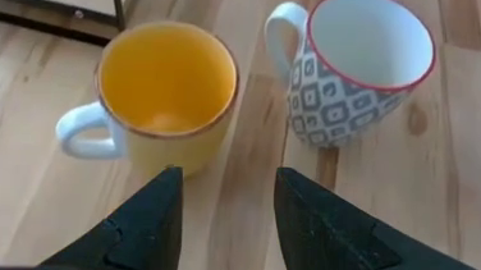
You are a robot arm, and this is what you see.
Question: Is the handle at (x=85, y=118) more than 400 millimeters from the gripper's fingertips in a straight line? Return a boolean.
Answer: False

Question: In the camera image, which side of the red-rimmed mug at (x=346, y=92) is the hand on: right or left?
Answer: Left.

